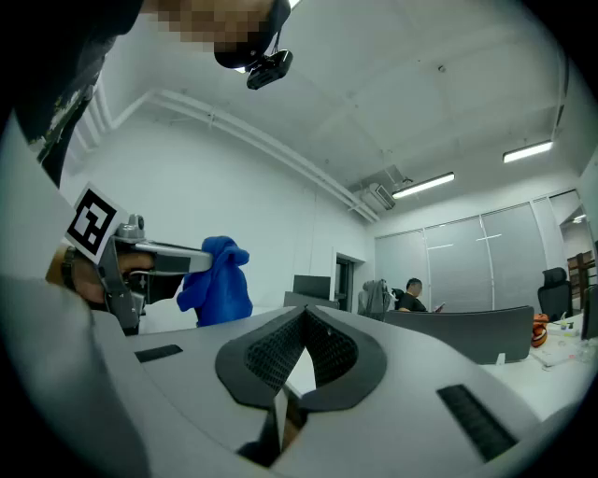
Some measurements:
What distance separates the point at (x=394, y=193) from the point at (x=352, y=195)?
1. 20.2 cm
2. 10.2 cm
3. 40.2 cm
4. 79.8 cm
4
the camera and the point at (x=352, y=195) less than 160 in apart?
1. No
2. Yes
2
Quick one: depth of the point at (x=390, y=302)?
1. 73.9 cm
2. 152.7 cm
2
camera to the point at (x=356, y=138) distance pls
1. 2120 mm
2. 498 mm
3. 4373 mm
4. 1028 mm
1
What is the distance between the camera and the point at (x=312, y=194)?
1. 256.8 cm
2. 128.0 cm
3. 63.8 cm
1
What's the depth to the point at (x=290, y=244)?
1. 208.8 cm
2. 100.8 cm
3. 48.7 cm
1
